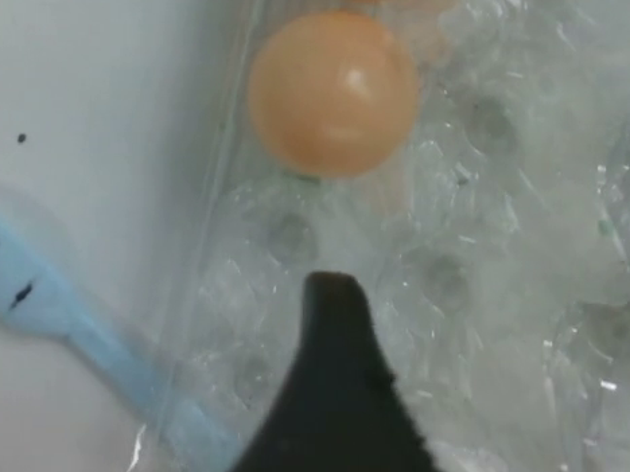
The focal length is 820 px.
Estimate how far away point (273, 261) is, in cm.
25.7
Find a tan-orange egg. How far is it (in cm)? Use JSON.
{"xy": [333, 82], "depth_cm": 19.4}
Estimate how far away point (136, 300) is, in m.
0.267
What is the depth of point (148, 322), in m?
0.267
